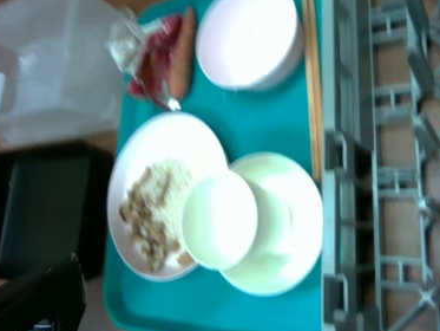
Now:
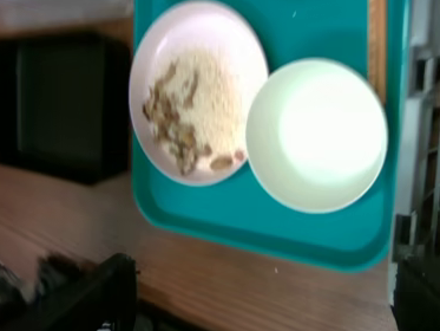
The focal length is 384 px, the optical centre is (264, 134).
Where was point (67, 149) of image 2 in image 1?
[46, 256]
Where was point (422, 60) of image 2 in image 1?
[340, 144]
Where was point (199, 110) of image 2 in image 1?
[170, 207]
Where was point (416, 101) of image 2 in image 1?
[333, 174]
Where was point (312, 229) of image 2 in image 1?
[271, 319]
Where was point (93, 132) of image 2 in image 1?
[73, 237]
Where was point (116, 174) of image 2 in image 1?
[89, 280]
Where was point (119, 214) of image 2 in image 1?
[88, 321]
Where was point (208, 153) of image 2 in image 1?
[176, 248]
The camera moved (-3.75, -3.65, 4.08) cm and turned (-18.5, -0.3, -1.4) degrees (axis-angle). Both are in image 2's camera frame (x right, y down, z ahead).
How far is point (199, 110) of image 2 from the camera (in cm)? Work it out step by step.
In image 1: (170, 207)
Lens distortion: small
Corrected for the turn = (170, 207) rotated by (18.5, 0.3, 1.4) degrees = (173, 80)
Parallax in y = 80 - 110 = -30 px
Pixels from centre = 80 - 134 = -54 px
Depth = (focal length × move down - pixels from centre × move ahead) / parallax = (384 × (-3.65) - (-54) × 4.08) / (-30) = (-1401.6 - (-220.32)) / (-30) = -1181.28 / (-30) = 39.4 cm
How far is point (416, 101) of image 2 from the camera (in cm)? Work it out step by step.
In image 1: (333, 174)
Lens distortion: small
Corrected for the turn = (333, 174) rotated by (18.5, 0.3, 1.4) degrees = (337, 50)
Parallax in x = 337 - 416 = -79 px
Pixels from centre = 337 - 264 = 73 px
Depth = (focal length × move right - pixels from centre × move ahead) / parallax = (384 × (-3.75) - 73 × 4.08) / (-79) = (-1440 - 297.84) / (-79) = -1737.84 / (-79) = 22.0 cm
